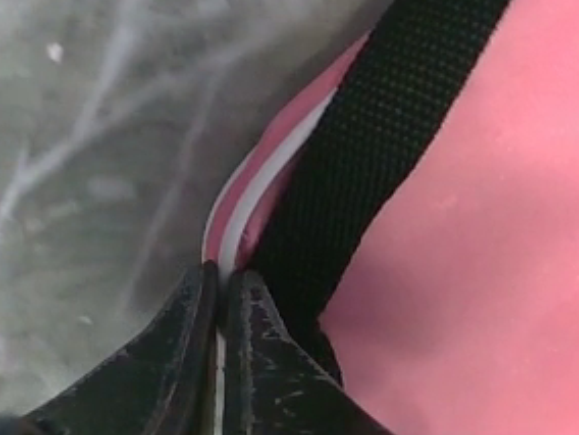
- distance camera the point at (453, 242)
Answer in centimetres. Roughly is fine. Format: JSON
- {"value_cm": 15}
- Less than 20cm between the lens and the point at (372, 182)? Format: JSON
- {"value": true}
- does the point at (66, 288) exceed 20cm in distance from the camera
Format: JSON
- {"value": false}
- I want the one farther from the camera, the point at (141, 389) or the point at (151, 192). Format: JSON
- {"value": "point at (151, 192)"}
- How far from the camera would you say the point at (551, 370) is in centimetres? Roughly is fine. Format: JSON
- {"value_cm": 16}
